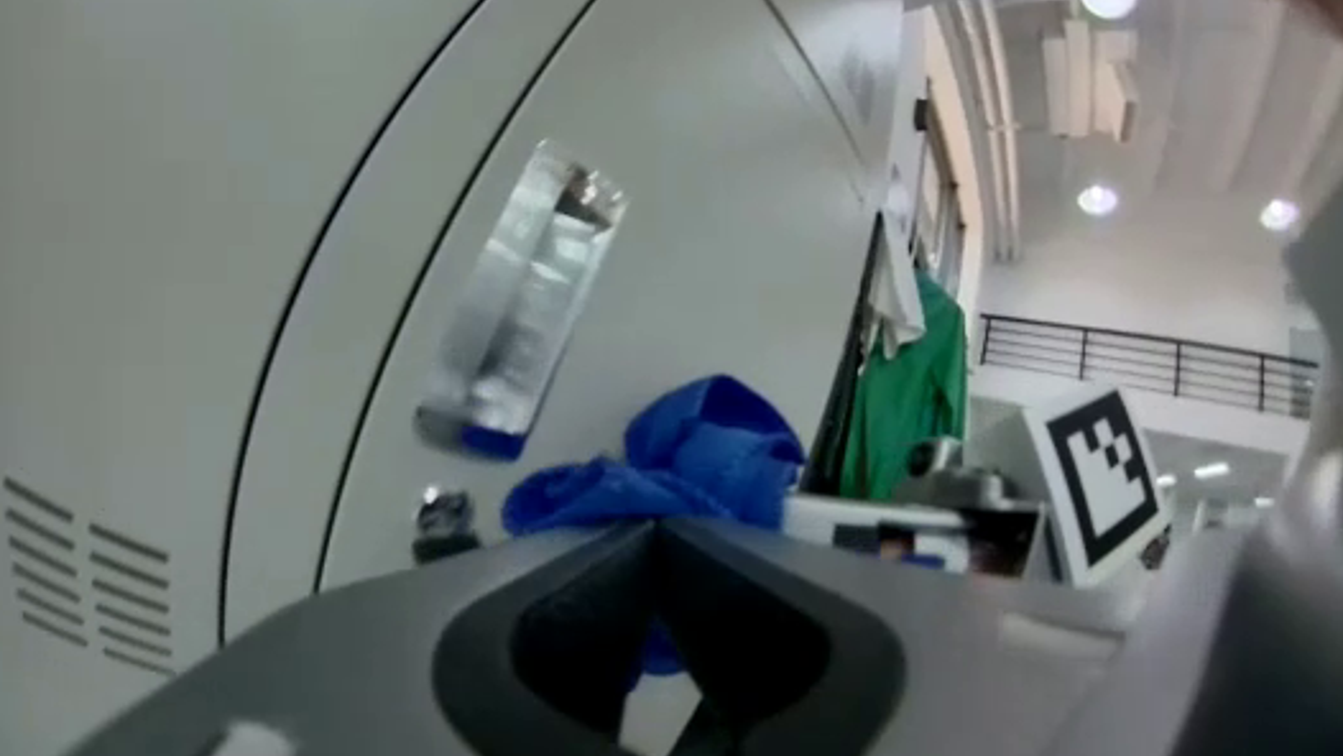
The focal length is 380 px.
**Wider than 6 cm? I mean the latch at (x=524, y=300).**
no

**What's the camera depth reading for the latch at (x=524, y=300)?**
Maybe 13.1 cm.

